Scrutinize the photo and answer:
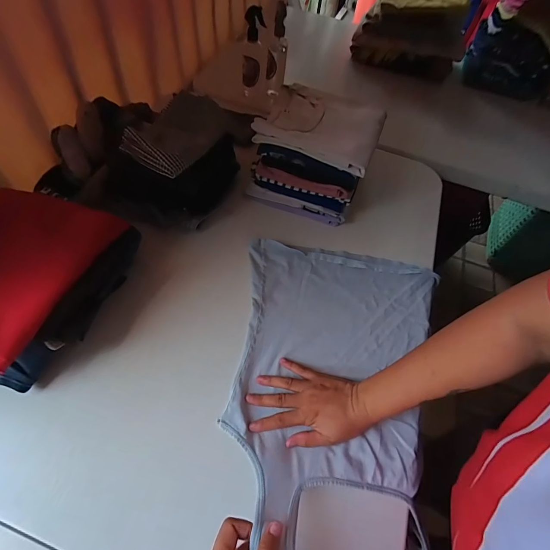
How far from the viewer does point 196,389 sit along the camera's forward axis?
550 mm

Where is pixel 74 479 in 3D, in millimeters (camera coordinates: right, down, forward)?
(-248, 254, 403)

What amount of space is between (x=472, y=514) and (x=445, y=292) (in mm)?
1338

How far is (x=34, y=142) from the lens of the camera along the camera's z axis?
22.35 inches

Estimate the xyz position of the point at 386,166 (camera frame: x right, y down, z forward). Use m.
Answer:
(0.280, -0.274, 0.819)

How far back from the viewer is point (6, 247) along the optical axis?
43.5 cm

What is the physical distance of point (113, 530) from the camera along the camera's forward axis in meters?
0.386

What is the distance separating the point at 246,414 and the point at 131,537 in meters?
0.189

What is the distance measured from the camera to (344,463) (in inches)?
16.65

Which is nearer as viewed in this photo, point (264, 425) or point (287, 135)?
point (264, 425)

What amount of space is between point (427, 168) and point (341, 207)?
0.333m

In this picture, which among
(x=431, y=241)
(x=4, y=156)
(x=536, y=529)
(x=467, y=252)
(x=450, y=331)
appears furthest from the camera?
(x=467, y=252)

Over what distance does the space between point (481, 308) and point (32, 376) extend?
56.2 centimetres

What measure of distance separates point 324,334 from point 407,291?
0.603 feet

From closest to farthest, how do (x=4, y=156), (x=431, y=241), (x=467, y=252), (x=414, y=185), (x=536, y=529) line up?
(x=536, y=529) → (x=4, y=156) → (x=431, y=241) → (x=414, y=185) → (x=467, y=252)

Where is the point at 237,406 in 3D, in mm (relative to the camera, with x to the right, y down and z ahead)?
(-53, 184, 455)

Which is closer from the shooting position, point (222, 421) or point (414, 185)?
point (222, 421)

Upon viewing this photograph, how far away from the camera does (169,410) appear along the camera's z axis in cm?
50.2

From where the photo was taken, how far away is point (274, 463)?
0.421m

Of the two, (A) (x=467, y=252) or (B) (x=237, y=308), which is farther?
(A) (x=467, y=252)

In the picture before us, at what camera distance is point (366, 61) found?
1098 millimetres

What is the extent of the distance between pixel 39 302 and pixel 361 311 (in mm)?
470

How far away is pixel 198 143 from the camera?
575 millimetres
